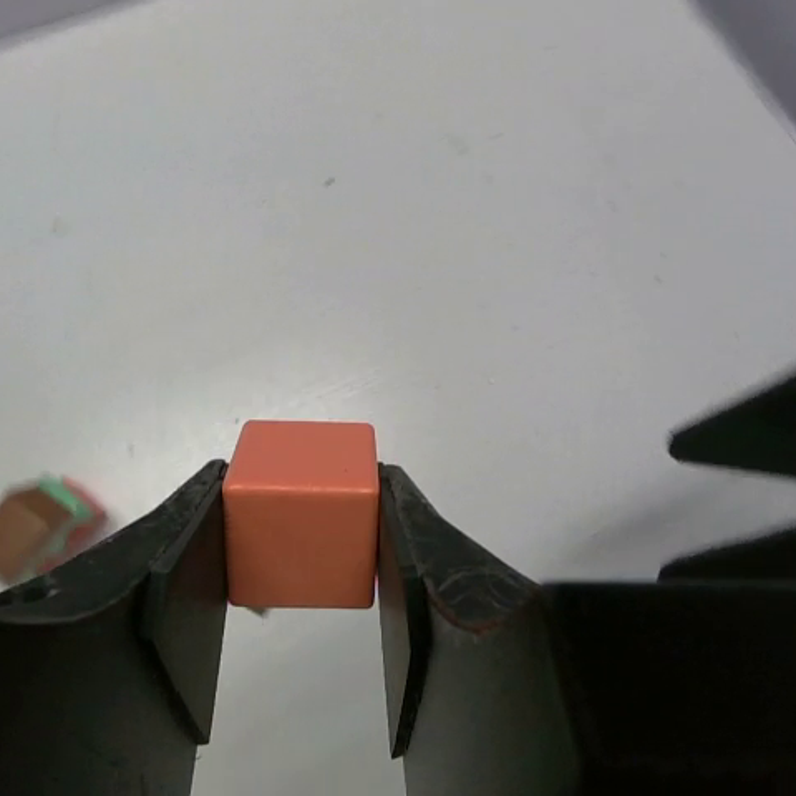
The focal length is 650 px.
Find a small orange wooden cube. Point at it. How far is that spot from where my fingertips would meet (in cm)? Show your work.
Where the fingertips would meet: pixel (305, 477), depth ≈ 14.9 cm
Small orange wooden cube: pixel (302, 480), depth ≈ 12.1 cm
Forward = object depth − fingertip depth = 12.1 − 14.9 = -2.8 cm
Right of the fingertips ≈ 0.0 cm
Down from the fingertips ≈ -0.3 cm
Straight-line distance = √(forward² + right² + down²) = √((-2.8)² + 0.0² + (-0.3)²) = 2.8 cm
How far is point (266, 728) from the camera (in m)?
0.401
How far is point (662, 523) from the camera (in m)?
0.455
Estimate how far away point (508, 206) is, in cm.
50.9
